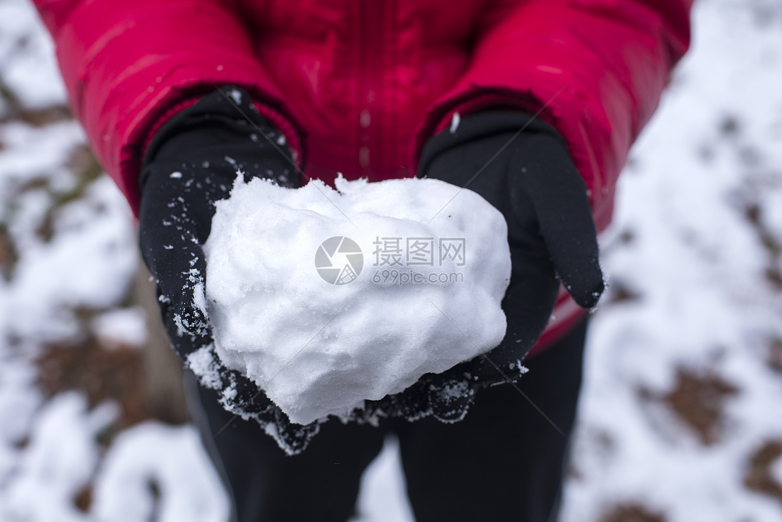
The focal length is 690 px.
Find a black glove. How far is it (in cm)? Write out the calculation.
Pixel: (185, 230)
Edges: (198, 102), (226, 408)
Size in the image = √((226 − 198)² + (408 − 102)²) = 307 px
Actual size ≈ 17.0 cm
Depth = focal length × actual size / size in the image = 690 × 17.0 / 307 = 38.2 cm
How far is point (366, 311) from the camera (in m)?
0.353
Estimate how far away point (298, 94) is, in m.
0.445
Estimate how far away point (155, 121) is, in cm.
39.7
